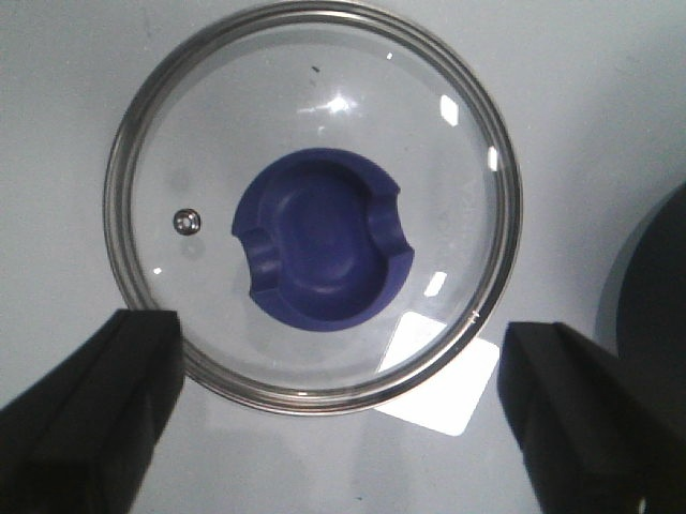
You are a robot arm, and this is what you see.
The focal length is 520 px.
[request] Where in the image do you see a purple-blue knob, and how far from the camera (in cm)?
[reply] (323, 252), 18.1 cm
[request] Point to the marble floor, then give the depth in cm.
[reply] No marble floor in view, so I can't say.
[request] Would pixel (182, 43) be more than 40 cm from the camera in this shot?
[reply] No
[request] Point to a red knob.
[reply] I'd need a view that shows the red knob, and this one doesn't.
